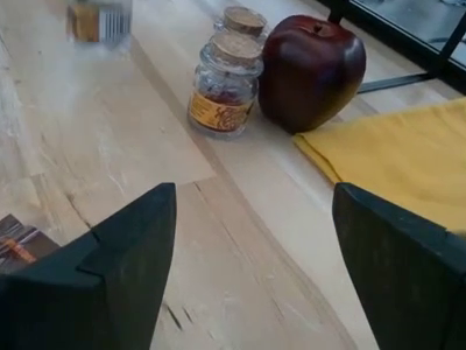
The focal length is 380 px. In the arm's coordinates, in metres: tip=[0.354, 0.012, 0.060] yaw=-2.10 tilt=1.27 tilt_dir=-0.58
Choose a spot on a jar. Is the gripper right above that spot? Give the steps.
Jar: at (230, 68)
Where the gripper would land: (216, 324)
Gap right in the picture ≈ -0.004 m
Gap up in the picture ≈ 0.119 m
Picture right, in the arm's axes = (cos(yaw), sin(yaw)) = (cos(-2.10), sin(-2.10)) = (-0.505, -0.863)
Picture up, in the arm's axes = (-sin(yaw), cos(yaw)) = (0.863, -0.505)
Move = gap right × picture right + gap up × picture up = -0.004 × (-0.505, -0.863) + 0.119 × (0.863, -0.505) = (0.105, -0.057) m
Target = tip + move = (0.354, 0.012) + (0.105, -0.057) = (0.459, -0.045) m
Length of the move = √(0.105² + (-0.057)²) = 0.119 m
Lined up (within 0.02 m)? 0.119 ≥ 0.02, so no
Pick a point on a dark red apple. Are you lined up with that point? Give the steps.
Dark red apple: at (312, 51)
Where the gripper would land: (216, 324)
Gap right in the picture ≈ 0.045 m
Gap up in the picture ≈ 0.134 m
Picture right, in the arm's axes = (cos(yaw), sin(yaw)) = (cos(-2.10), sin(-2.10)) = (-0.505, -0.863)
Picture up, in the arm's axes = (-sin(yaw), cos(yaw)) = (0.863, -0.505)
Move = gap right × picture right + gap up × picture up = 0.045 × (-0.505, -0.863) + 0.134 × (0.863, -0.505) = (0.093, -0.107) m
Target = tip + move = (0.354, 0.012) + (0.093, -0.107) = (0.447, -0.095) m
Length of the move = √(0.093² + (-0.107)²) = 0.142 m
Lined up (within 0.02 m)? 0.142 ≥ 0.02, so no
